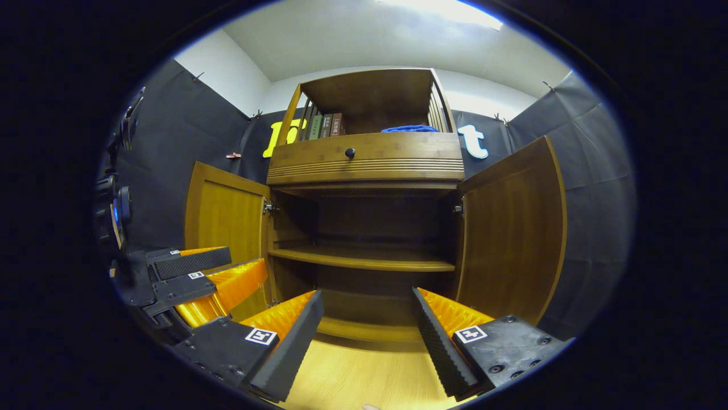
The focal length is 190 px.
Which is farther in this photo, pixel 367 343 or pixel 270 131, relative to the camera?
pixel 270 131

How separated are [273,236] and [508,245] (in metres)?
0.562

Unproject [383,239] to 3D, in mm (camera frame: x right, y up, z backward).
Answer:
(73, -134, -706)

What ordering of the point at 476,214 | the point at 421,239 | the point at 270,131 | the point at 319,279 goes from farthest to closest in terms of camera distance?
the point at 270,131 > the point at 319,279 > the point at 421,239 > the point at 476,214

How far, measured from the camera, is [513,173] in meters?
0.192

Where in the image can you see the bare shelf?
(364, 259)

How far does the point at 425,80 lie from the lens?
541 mm

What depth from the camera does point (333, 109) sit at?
791 mm

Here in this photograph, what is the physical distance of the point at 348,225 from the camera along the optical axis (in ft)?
2.406

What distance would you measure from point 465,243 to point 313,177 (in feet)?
1.320

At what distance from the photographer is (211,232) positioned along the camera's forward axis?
26.1 cm

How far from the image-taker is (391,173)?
41.0cm

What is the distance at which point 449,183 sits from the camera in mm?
391

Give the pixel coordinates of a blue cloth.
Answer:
[409, 128]

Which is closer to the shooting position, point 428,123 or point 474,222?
point 474,222

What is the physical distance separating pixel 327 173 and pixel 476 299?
0.460m

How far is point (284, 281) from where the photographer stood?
21.00 inches

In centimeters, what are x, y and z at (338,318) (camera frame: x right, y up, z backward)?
(-10.1, -45.7, -56.1)

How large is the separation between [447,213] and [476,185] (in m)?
0.199
